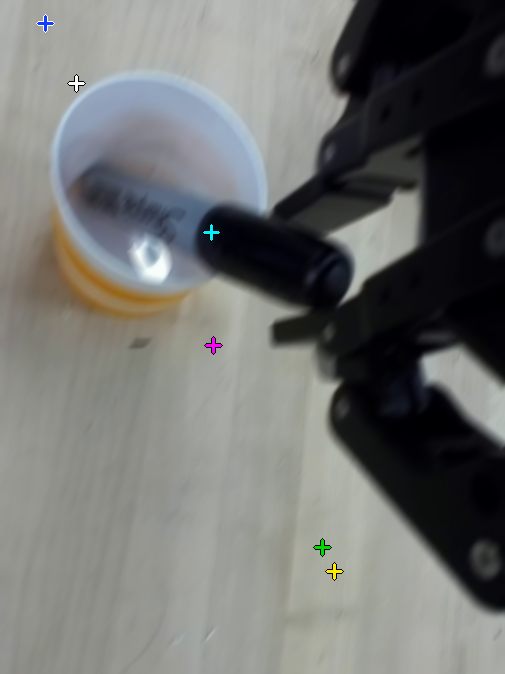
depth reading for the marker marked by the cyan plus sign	165 millimetres.
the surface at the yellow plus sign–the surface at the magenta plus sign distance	136 millimetres.
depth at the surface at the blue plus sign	254 millimetres.
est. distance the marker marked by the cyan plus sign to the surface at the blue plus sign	169 millimetres.
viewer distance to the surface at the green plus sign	267 millimetres.
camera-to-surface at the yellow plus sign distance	267 millimetres.
